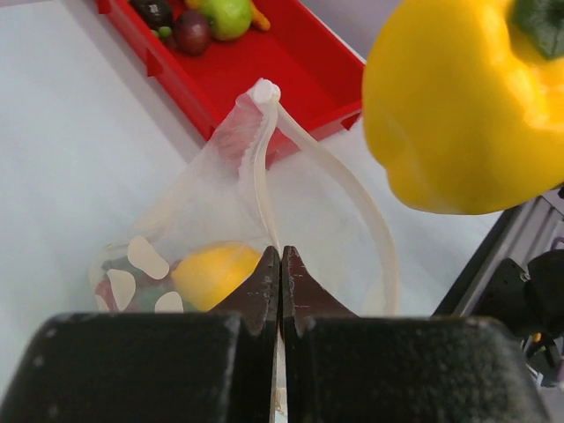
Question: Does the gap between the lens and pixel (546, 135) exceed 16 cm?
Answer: no

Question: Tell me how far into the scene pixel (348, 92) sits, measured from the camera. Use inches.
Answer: 23.0 in

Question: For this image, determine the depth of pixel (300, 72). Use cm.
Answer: 61.8 cm

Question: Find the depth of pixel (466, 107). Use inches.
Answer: 3.6 in

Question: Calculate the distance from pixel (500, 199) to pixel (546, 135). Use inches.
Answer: 0.8 in

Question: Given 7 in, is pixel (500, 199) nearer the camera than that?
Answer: yes

